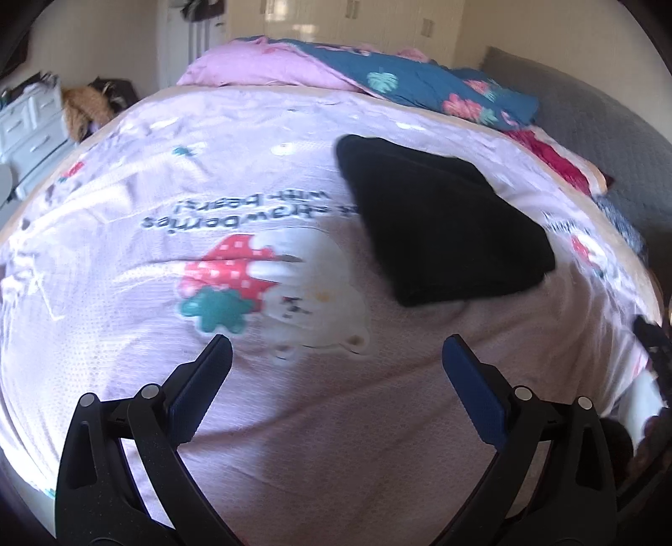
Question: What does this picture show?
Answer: A two-fingered gripper is held over a bed with a pale printed sheet, a folded piece of cloth lying on it, and rumpled bedding and furniture behind.

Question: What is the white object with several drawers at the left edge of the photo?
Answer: It is a chest of drawers.

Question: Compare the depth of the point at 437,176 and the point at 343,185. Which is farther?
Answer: The point at 343,185

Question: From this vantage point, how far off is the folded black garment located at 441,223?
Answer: 0.204 m

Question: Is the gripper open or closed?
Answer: The gripper is open.

